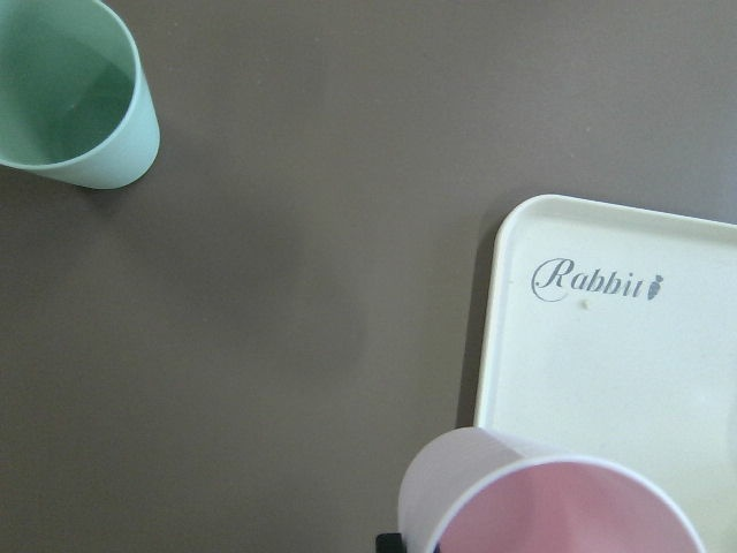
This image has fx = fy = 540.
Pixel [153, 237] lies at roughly 11.6in from the camera.
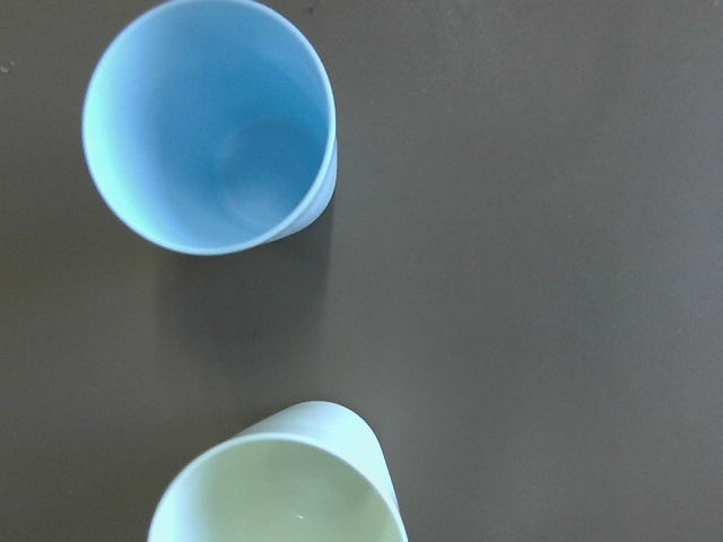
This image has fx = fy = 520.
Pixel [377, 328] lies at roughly 9.1in from the camera.
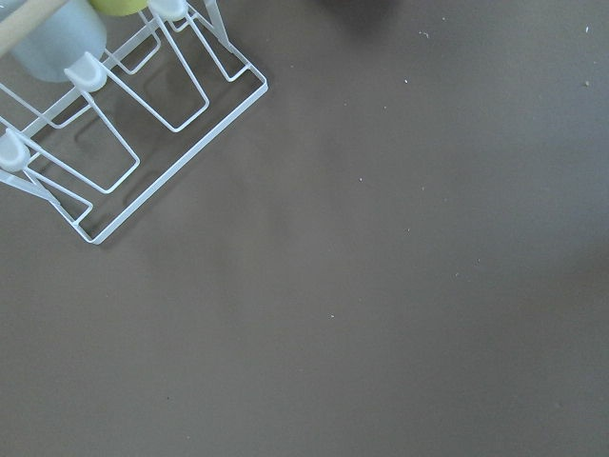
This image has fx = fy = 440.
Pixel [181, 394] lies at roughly 15.6in from the camera.
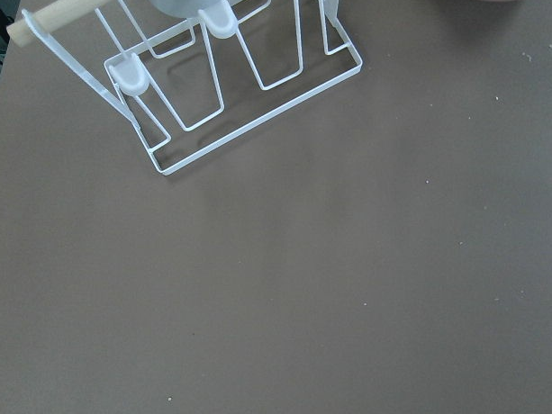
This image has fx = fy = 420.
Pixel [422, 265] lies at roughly 15.6in from the camera.
